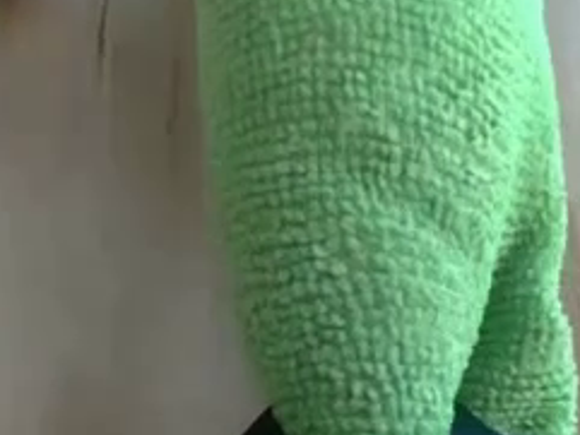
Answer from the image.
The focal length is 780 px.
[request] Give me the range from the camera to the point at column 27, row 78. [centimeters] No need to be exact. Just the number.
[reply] 12
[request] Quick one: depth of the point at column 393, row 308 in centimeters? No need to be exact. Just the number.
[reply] 9
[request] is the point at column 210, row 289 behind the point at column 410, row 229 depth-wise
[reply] Yes.
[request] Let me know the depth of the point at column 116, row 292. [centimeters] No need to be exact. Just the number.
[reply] 11
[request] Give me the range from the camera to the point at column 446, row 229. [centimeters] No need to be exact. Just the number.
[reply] 9
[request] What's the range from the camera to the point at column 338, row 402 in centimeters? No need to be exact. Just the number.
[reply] 8
